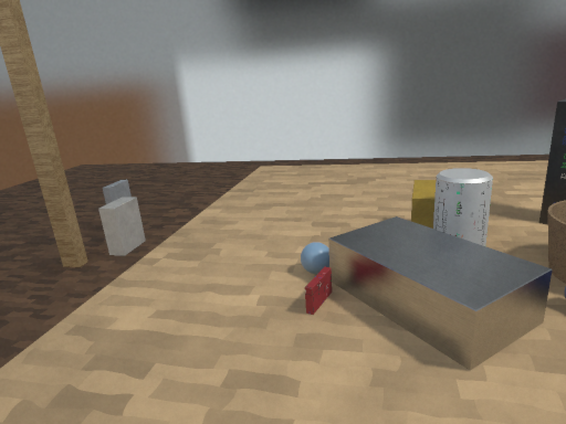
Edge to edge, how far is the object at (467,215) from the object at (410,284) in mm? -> Approx. 23 mm
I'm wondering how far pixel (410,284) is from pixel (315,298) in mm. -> Approx. 109 mm
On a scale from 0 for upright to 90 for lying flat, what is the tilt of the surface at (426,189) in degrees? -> Approx. 90 degrees
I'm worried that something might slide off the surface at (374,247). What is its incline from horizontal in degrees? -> Approx. 0 degrees
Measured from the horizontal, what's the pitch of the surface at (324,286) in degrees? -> Approx. 90 degrees
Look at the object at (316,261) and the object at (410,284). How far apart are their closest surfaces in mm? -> Approx. 10 mm
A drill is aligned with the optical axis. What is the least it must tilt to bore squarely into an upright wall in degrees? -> Approx. 19 degrees
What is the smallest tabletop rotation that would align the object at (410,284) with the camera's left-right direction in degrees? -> Approx. 59 degrees
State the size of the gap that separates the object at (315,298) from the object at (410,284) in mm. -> Approx. 15 mm
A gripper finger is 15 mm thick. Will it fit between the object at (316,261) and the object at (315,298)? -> Yes
